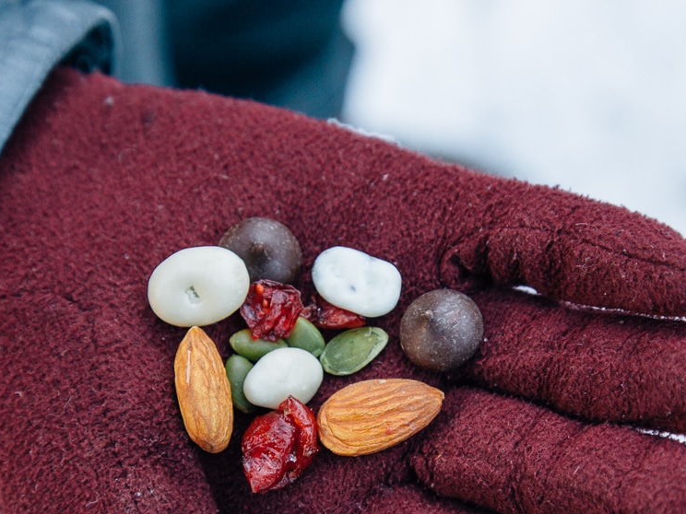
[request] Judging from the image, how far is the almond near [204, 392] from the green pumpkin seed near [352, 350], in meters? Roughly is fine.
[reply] 0.03 m.
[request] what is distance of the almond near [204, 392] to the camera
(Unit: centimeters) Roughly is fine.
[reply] 17 cm.
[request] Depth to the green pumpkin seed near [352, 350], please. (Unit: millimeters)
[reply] 187 mm.
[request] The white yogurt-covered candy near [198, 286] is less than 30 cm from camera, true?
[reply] Yes.
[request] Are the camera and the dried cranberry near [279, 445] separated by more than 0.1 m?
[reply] Yes.
